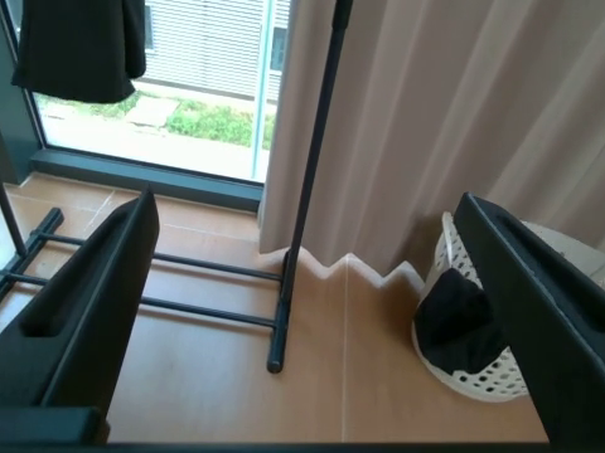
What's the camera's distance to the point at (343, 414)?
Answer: 94.5 cm
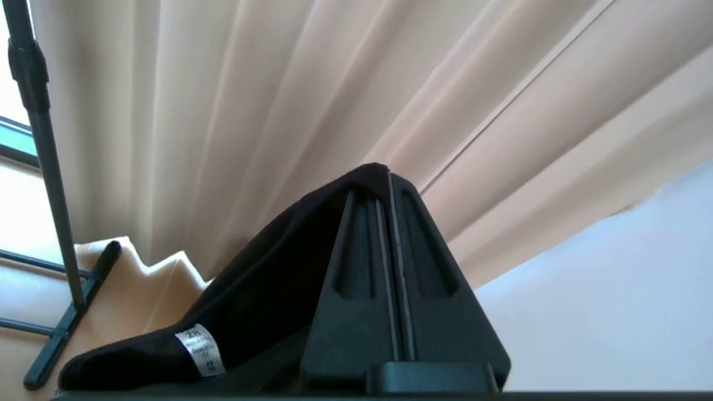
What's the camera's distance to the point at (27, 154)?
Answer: 108.7 cm
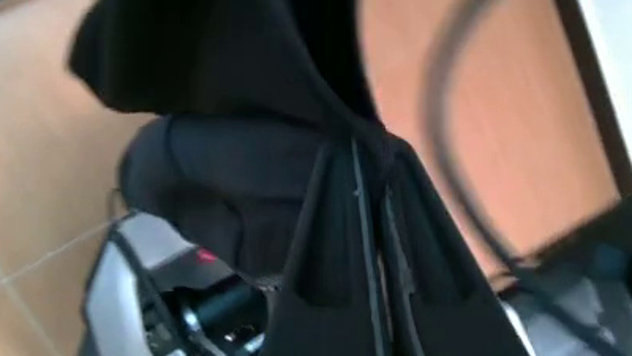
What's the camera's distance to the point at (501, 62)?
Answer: 149.7 cm
